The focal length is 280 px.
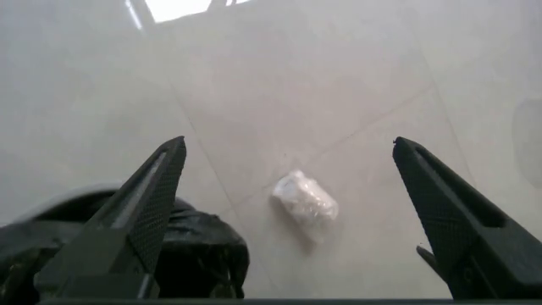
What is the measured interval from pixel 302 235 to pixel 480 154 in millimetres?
807

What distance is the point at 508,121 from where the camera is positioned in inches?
43.39

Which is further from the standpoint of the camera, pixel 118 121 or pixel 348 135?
pixel 348 135

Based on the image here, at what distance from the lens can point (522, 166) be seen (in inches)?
44.11

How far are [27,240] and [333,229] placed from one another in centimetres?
59.7

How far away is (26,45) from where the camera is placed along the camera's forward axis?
46.7 cm

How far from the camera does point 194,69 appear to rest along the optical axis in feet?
1.903

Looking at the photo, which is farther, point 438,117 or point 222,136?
point 438,117

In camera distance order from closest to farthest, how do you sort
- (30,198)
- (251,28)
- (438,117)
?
(30,198)
(251,28)
(438,117)

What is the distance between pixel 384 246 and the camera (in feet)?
2.473

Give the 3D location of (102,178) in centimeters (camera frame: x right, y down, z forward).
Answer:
(-30.1, 4.6, 49.6)

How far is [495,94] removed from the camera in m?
1.075

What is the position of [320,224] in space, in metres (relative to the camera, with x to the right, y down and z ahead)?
(0.126, 0.174, 0.666)

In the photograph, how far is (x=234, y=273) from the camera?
315 millimetres

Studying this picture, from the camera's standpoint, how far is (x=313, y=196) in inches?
25.52

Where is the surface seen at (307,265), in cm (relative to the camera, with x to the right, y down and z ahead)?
(9.3, 26.6, 64.8)

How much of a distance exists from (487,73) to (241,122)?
3.421 ft

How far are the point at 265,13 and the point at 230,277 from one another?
59.3 cm

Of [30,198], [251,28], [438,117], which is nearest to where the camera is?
[30,198]

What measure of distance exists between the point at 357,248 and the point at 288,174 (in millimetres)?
278

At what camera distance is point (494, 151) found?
3.444ft

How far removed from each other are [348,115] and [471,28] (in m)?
0.726
